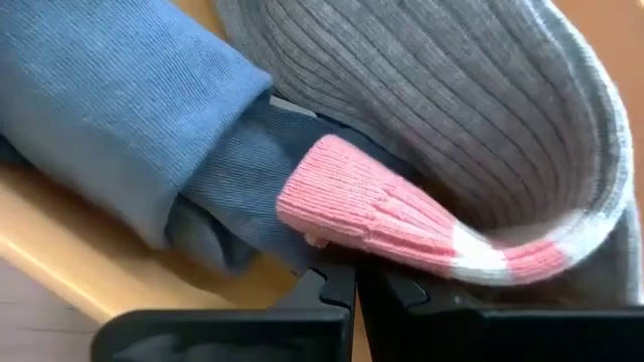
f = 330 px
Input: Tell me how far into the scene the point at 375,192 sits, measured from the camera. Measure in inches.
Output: That's 3.2 in.
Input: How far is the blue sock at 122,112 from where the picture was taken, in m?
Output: Its depth is about 0.072 m.
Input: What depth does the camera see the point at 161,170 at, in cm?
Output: Estimated at 7.5 cm.
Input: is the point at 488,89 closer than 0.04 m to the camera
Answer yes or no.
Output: no
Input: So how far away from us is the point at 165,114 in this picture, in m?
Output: About 0.075 m.
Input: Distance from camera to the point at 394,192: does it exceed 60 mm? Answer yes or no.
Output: yes
